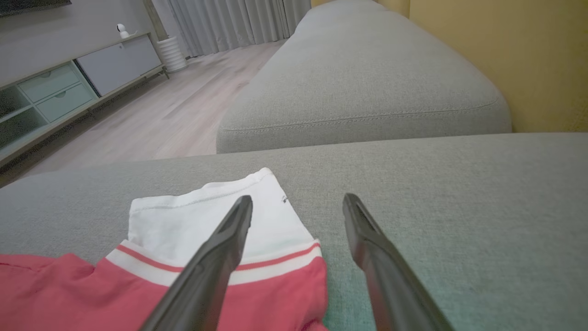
### How far away does the yellow wall at column 505, row 55 sit from the point where this was shot?
Options: 408mm | 217mm
408mm

### Give me the range from the camera to the low cabinet at column 60, row 87.
Options: 787mm | 397mm | 1559mm | 201mm
1559mm

### For the spot at column 189, row 37 and the spot at column 231, row 119, how much farther from the camera is the first?
Options: 1785mm | 4134mm | 2716mm
2716mm

### Tell me the distance between the yellow wall at column 505, row 55 and the low cabinet at column 60, row 87.
Options: 4846mm | 616mm | 2437mm | 1226mm
2437mm

### For this image, determine the depth of the spot at column 372, row 206.
Options: 1041mm | 176mm | 576mm | 318mm
176mm

### Estimate, in the real 3D scene, the distance from the spot at column 398, row 26 to the spot at column 189, row 37.
Options: 410mm | 1706mm | 3480mm | 836mm
3480mm

